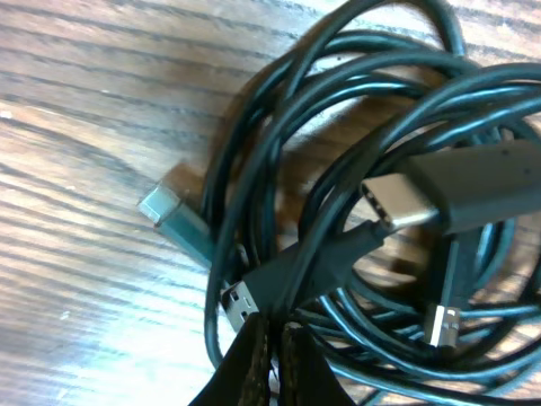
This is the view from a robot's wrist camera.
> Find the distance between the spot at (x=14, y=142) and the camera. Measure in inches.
4.3 inches
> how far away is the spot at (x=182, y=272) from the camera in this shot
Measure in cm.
12.2 centimeters
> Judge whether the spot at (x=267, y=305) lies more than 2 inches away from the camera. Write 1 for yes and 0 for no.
1
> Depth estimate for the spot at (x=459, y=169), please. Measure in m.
0.081 meters
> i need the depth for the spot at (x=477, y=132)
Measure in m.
0.091 meters
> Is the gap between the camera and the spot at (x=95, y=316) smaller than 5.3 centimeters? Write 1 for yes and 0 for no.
0
